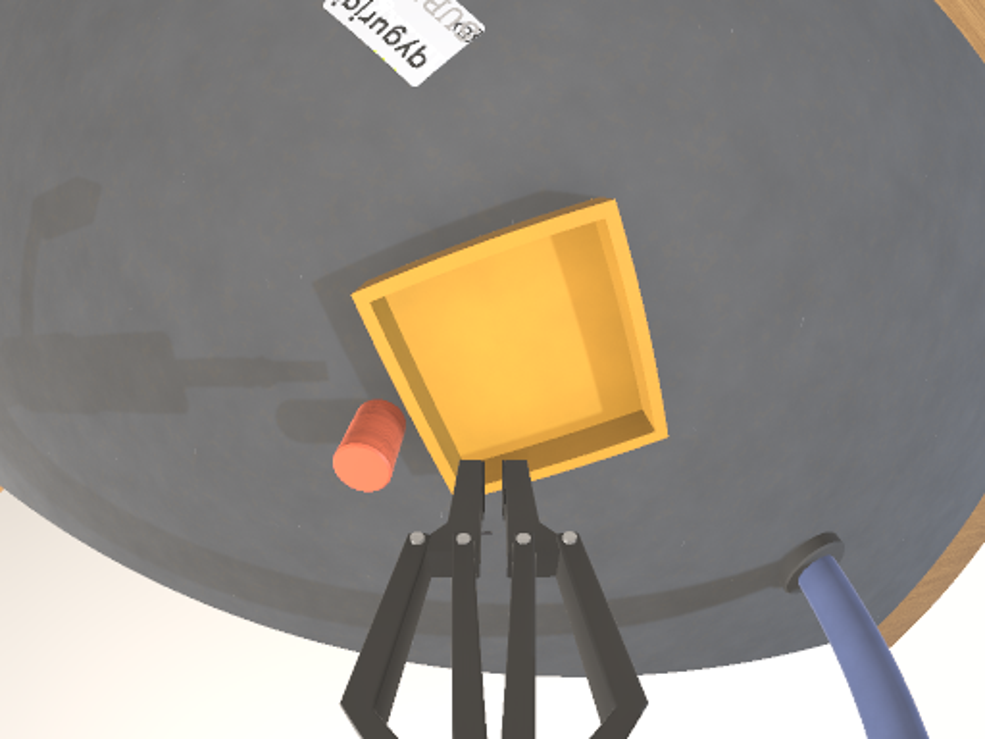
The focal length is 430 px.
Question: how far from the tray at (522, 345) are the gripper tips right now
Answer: 4.2 inches in a straight line.

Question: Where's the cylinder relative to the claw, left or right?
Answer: Left, judging by the image.

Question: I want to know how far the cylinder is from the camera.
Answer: About 9.2 inches.

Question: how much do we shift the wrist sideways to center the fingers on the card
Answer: It comes to 1.9 inches to the left.

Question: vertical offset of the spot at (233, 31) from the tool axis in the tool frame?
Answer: Go 9.2 inches up.

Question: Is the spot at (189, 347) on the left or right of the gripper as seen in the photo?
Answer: Confirmed: left.

